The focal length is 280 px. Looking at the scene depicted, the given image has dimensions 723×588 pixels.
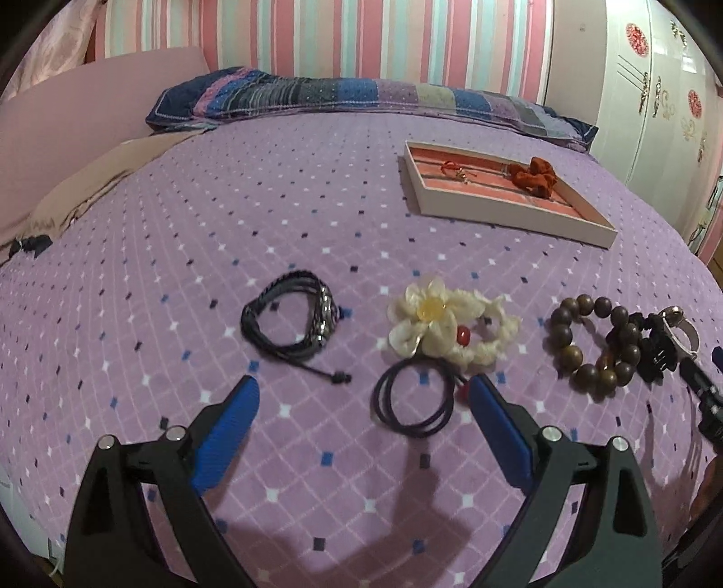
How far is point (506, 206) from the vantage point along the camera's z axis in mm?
290

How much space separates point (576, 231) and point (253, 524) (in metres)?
0.460

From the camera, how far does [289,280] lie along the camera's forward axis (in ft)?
0.672

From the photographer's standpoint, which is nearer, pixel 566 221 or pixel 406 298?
pixel 406 298

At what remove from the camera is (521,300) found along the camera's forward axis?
8.49 inches

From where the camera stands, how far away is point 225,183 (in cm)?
39.1

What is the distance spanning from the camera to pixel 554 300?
8.49 inches

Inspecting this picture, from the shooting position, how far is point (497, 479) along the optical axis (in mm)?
118

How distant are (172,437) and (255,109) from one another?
126.8cm

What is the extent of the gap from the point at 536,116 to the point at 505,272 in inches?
52.98

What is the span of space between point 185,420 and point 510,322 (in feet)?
0.716

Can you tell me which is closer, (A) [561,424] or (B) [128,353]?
(A) [561,424]

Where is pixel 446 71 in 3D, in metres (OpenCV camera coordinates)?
(0.521, -1.397, 1.244)

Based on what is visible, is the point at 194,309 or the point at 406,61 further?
the point at 406,61

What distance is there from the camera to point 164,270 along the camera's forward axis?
228 mm

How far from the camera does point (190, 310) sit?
0.194 m

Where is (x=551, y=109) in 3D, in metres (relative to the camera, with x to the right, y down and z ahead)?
(1.199, -1.185, 1.143)

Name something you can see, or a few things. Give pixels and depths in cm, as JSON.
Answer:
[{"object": "purple bedspread", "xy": [316, 217], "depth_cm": 30.1}]
